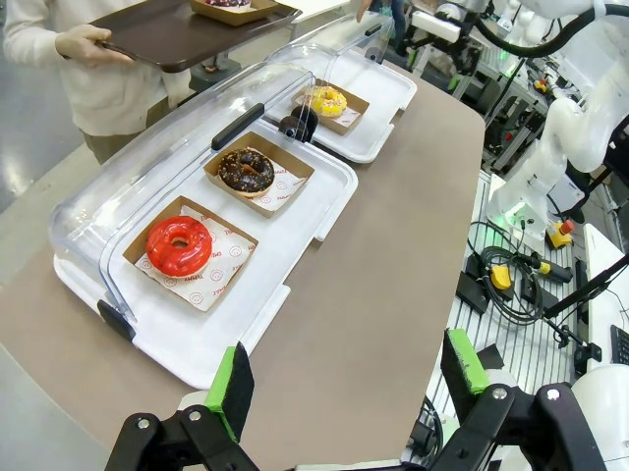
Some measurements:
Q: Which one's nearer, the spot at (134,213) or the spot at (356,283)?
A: the spot at (134,213)
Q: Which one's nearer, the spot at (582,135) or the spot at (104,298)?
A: the spot at (104,298)
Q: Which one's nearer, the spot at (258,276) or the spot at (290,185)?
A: the spot at (258,276)
